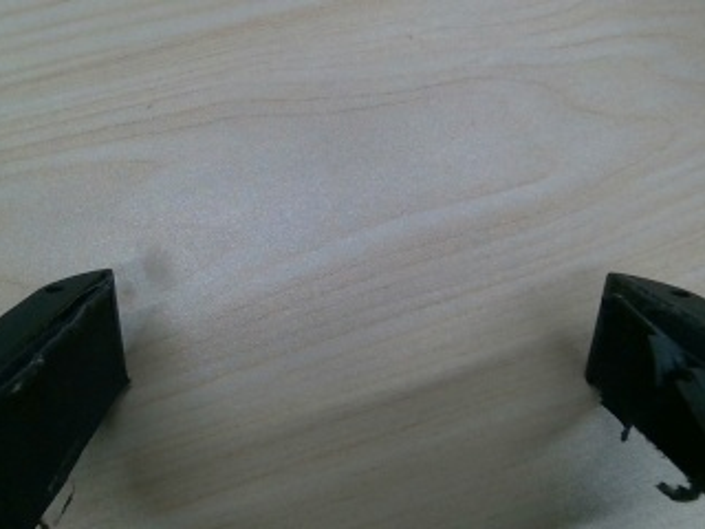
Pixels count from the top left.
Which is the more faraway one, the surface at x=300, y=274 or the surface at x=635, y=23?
The surface at x=635, y=23
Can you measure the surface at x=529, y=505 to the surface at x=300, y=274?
Approx. 2.5 inches
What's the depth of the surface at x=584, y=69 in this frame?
Approx. 4.7 inches
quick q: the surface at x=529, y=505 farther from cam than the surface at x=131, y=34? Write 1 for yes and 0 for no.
0
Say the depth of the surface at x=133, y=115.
Approx. 4.3 inches
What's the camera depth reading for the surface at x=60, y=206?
Approx. 4.0 inches
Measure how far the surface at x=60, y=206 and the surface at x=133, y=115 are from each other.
Approx. 1.1 inches
